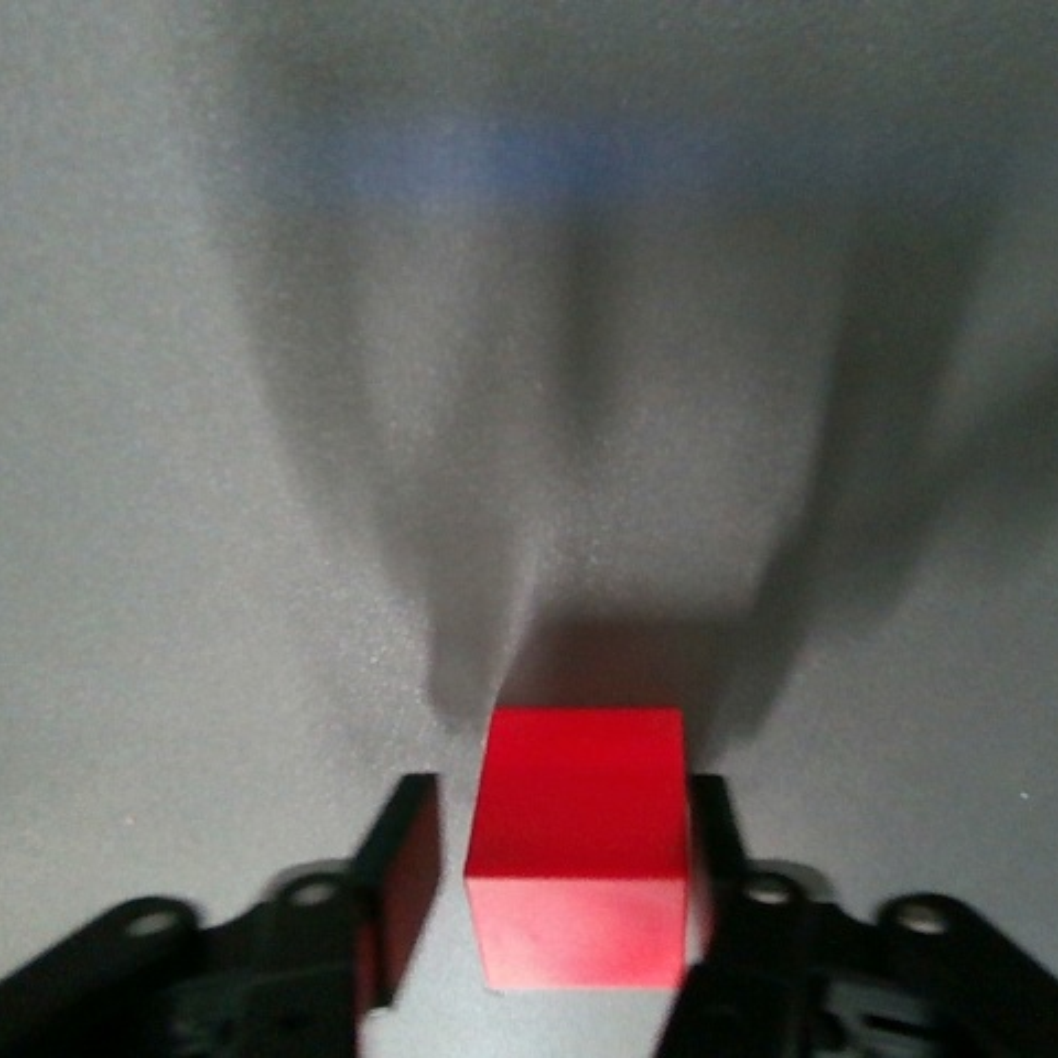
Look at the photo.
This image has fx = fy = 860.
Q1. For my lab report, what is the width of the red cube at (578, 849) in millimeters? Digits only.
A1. 33

